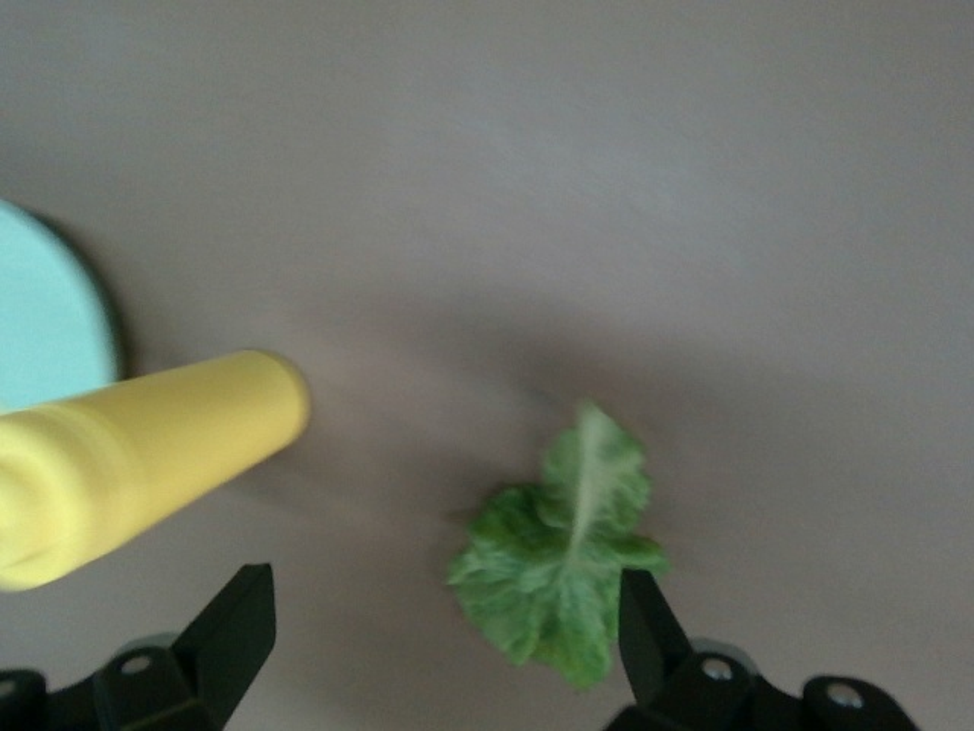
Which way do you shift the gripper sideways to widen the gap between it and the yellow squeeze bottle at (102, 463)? right
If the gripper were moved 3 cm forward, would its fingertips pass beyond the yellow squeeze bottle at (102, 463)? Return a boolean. false
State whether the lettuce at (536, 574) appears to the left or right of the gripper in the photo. right
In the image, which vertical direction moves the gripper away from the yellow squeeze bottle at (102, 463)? down
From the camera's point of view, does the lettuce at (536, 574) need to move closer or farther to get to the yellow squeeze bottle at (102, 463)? closer
